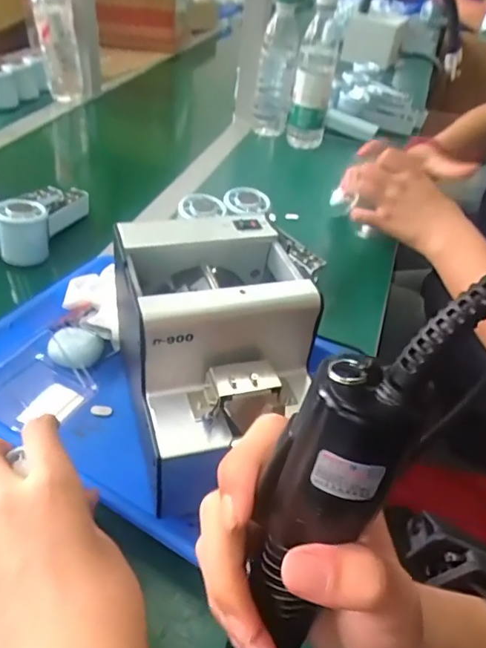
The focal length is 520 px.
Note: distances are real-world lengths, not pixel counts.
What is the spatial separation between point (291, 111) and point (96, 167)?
1.627 ft

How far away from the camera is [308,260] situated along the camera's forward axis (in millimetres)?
610

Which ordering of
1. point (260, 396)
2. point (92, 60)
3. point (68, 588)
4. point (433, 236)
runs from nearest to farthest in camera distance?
point (68, 588) < point (260, 396) < point (433, 236) < point (92, 60)

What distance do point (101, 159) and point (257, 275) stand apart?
91.0cm

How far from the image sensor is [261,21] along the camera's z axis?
33.84 inches

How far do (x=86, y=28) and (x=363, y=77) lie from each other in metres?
0.571

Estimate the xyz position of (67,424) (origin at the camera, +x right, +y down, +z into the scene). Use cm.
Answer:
(-14.8, 8.4, 42.7)

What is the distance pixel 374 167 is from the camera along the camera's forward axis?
626 millimetres

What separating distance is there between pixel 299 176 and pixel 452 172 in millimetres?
397

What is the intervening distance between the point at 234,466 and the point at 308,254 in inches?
17.11

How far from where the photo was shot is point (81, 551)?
236 millimetres

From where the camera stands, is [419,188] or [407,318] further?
[407,318]

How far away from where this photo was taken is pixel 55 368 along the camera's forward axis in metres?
0.467

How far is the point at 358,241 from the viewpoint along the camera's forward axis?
0.731 m

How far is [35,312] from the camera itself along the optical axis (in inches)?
19.59

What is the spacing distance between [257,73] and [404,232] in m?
0.488

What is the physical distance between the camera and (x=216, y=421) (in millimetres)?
339

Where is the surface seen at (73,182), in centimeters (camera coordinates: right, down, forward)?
(-37.3, -31.0, 114.2)

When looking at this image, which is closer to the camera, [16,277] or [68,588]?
[68,588]

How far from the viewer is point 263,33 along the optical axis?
0.881 m

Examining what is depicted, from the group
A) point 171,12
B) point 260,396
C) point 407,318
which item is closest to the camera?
point 260,396

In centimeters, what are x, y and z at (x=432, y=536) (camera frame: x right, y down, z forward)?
(11.6, 13.1, 32.0)

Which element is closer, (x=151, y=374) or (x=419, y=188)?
(x=151, y=374)
